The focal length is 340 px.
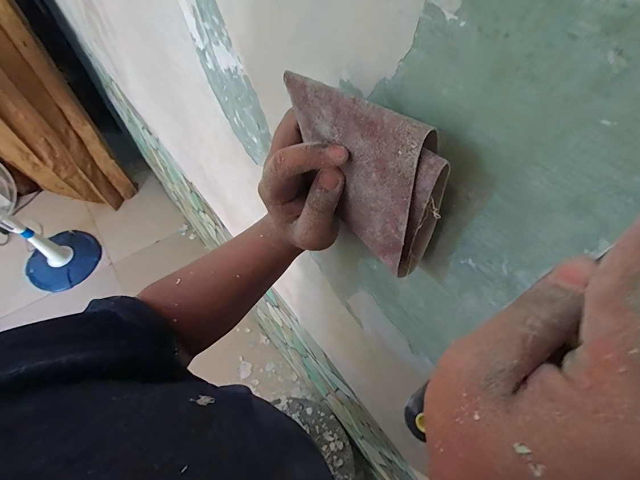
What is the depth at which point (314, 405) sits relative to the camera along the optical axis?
1400 millimetres

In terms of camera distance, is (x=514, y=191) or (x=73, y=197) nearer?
(x=514, y=191)

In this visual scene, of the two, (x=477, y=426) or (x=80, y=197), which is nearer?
(x=477, y=426)

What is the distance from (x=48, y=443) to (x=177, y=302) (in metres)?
0.189

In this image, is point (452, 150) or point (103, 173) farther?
point (103, 173)

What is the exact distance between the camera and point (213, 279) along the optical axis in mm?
362

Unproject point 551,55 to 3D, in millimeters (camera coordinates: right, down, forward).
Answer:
(87, -70, 127)

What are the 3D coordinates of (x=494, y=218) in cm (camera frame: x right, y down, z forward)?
(10.0, -1.2, 19.2)

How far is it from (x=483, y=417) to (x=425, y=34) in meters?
0.170

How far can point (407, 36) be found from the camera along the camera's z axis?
0.568 ft

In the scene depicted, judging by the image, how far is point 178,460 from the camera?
0.705ft

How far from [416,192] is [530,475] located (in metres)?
0.125

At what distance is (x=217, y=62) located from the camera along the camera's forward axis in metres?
0.394

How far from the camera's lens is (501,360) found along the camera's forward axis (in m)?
0.126

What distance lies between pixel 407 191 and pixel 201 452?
0.218 meters

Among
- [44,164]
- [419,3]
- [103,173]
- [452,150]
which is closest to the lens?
[419,3]

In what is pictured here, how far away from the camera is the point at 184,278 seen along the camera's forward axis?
1.230 ft

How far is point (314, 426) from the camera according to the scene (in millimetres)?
1350

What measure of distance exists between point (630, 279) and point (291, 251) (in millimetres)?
268

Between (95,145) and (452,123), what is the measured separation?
97.45 inches

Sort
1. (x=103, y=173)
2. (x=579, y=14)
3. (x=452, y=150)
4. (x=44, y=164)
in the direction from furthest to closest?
(x=103, y=173) > (x=44, y=164) > (x=452, y=150) > (x=579, y=14)

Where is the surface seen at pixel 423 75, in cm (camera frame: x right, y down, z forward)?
(5.5, -8.7, 17.8)

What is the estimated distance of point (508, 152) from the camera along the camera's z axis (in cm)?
16.5
